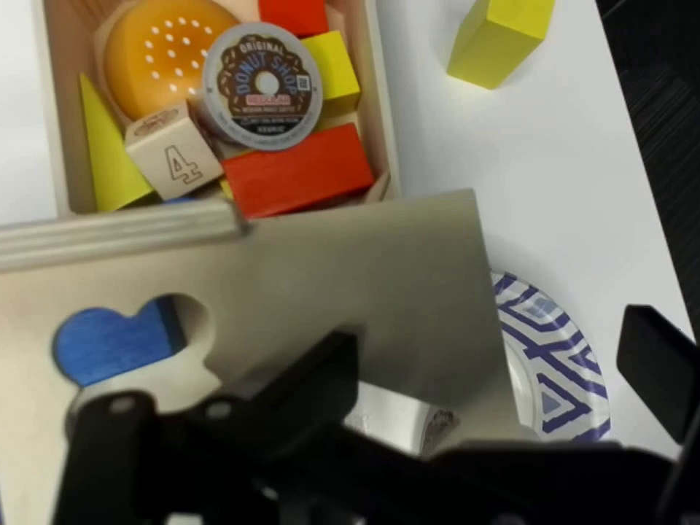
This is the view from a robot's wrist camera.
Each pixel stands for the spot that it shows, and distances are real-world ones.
The spot at (x=100, y=268) lies at a distance from the spot at (x=566, y=249) of about 23 centimetres.
The depth of the spot at (x=620, y=247) is 29 centimetres.
The 3D distance between the spot at (x=620, y=247) and the spot at (x=343, y=285) comes to 21 centimetres.
Seen from the camera, the spot at (x=332, y=230) lies at a depth of 14 centimetres.
The estimated distance from the spot at (x=332, y=230) to the spot at (x=650, y=404) is 10 centimetres.
From where the picture was taken, the spot at (x=343, y=285) is about 15 centimetres away.
The spot at (x=566, y=249) sits 29 centimetres from the camera.
